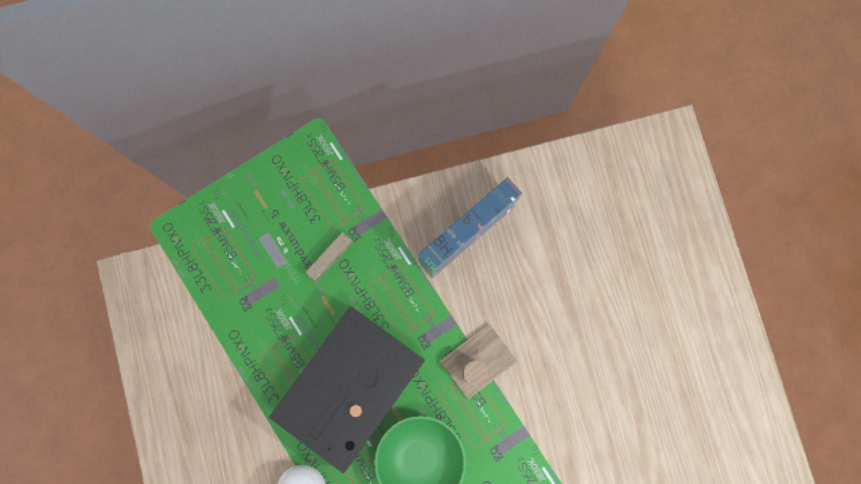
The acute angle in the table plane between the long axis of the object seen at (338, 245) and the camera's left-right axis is 48 degrees.
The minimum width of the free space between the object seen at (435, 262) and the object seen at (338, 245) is 10 centimeters.
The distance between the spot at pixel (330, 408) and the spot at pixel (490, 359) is 24 centimeters.
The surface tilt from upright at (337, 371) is 90 degrees.
